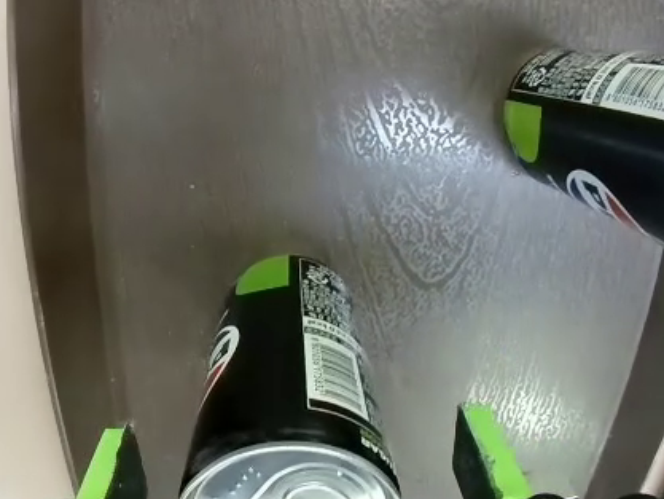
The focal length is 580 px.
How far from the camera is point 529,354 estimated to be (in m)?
0.250

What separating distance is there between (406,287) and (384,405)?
0.058 m

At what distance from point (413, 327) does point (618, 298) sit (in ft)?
0.327

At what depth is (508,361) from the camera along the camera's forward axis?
0.818ft

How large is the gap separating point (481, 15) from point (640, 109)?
0.092 metres

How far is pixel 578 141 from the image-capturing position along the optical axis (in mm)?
152

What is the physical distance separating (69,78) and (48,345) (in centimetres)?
10.1

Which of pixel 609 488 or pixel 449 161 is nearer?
pixel 449 161

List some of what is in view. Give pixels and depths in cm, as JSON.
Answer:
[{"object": "Pepsi can", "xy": [652, 160], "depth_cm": 11.8}]

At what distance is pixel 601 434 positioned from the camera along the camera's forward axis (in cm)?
27.4

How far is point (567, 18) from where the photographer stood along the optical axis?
0.654 feet

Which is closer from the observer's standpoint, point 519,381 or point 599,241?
point 599,241

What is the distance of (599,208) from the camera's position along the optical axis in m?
0.158

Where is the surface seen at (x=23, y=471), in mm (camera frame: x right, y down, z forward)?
(-158, 116, 254)

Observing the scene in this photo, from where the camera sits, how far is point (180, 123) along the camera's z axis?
0.202m

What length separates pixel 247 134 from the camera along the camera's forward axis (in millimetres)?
205

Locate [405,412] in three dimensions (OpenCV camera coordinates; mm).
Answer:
(34, 73, 254)

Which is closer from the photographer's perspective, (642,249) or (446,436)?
(642,249)
